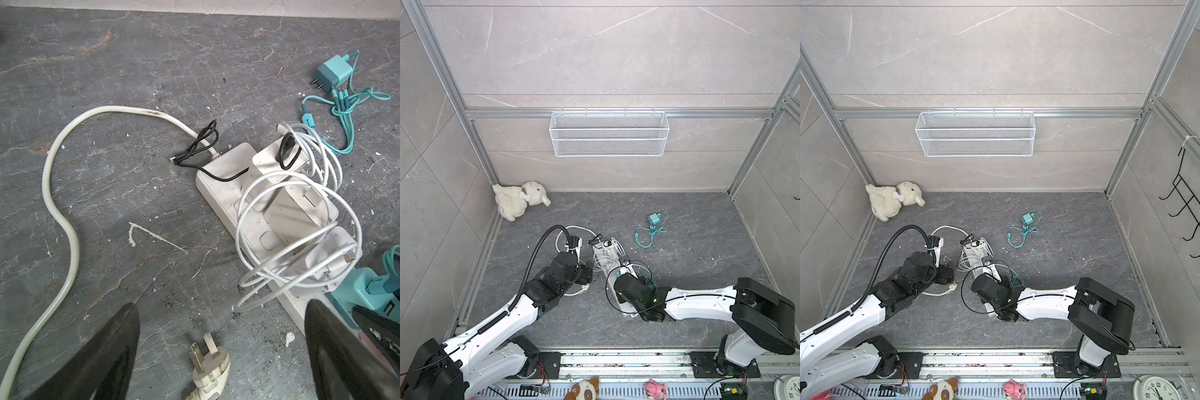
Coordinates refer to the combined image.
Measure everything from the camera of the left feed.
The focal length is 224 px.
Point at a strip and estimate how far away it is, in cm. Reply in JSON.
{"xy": [222, 173], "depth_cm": 25.0}
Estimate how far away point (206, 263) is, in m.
0.235
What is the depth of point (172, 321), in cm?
20.8
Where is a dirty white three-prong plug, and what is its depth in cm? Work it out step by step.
Position in the image: (212, 363)
Edges: (192, 366), (229, 368)
Span in the image = √((229 − 192)² + (368 − 366)²) = 37 px
Physical span ≈ 3.1 cm
Distance = focal length × physical span / span in the image = 224 × 3.1 / 37 = 18.8 cm
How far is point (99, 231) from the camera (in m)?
0.231
